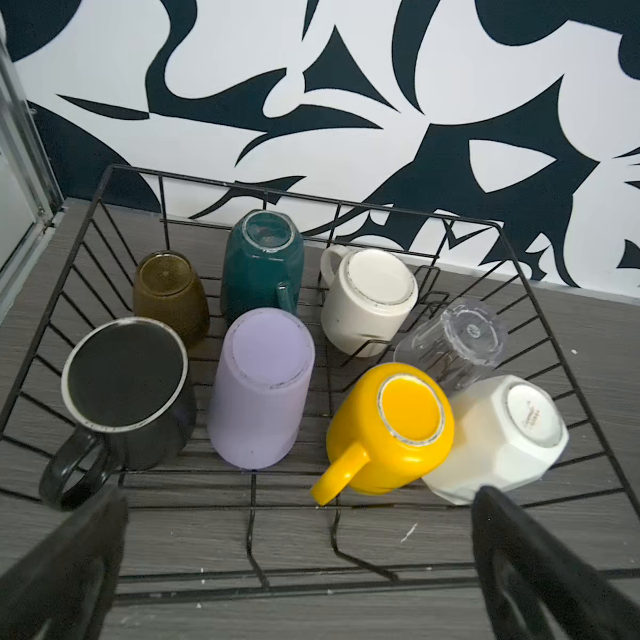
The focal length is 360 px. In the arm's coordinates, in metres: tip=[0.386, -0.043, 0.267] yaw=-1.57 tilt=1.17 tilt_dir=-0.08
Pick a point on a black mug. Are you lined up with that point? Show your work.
Black mug: pixel (127, 390)
Going straight down, the gripper lands at: (235, 586)
Error right in the picture ≈ -0.087 m
Error up in the picture ≈ 0.091 m
Picture right, in the arm's axes = (cos(yaw), sin(yaw)) = (cos(-1.57), sin(-1.57)) = (0.001, -1.000)
Picture up, in the arm's axes = (-sin(yaw), cos(yaw)) = (1.000, 0.001)
Move = error right × picture right + error up × picture up = -0.087 × (0.001, -1.000) + 0.091 × (1.000, 0.001) = (0.091, 0.087) m
New position = tip + move = (0.386, -0.043) + (0.091, 0.087) = (0.477, 0.044) m
Distance to move = √(0.091² + 0.087²) = 0.126 m
Lined up (within 0.02 m)? 0.126 ≥ 0.02, so no
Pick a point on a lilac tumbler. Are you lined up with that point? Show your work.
Lilac tumbler: pixel (262, 381)
Going straight down, the gripper lands at: (235, 586)
Error right in the picture ≈ -0.001 m
Error up in the picture ≈ 0.088 m
Picture right, in the arm's axes = (cos(yaw), sin(yaw)) = (cos(-1.57), sin(-1.57)) = (0.001, -1.000)
Picture up, in the arm's axes = (-sin(yaw), cos(yaw)) = (1.000, 0.001)
Move = error right × picture right + error up × picture up = -0.001 × (0.001, -1.000) + 0.088 × (1.000, 0.001) = (0.088, 0.001) m
New position = tip + move = (0.386, -0.043) + (0.088, 0.001) = (0.474, -0.042) m
Distance to move = √(0.088² + 0.001²) = 0.088 m
Lined up (within 0.02 m)? 0.088 ≥ 0.02, so no
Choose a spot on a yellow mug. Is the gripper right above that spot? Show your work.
Yellow mug: pixel (390, 430)
Going straight down, the gripper lands at: (235, 586)
Error right in the picture ≈ 0.091 m
Error up in the picture ≈ 0.074 m
Picture right, in the arm's axes = (cos(yaw), sin(yaw)) = (cos(-1.57), sin(-1.57)) = (0.001, -1.000)
Picture up, in the arm's axes = (-sin(yaw), cos(yaw)) = (1.000, 0.001)
Move = error right × picture right + error up × picture up = 0.091 × (0.001, -1.000) + 0.074 × (1.000, 0.001) = (0.074, -0.091) m
New position = tip + move = (0.386, -0.043) + (0.074, -0.091) = (0.460, -0.134) m
Distance to move = √(0.074² + (-0.091)²) = 0.117 m
Lined up (within 0.02 m)? 0.117 ≥ 0.02, so no
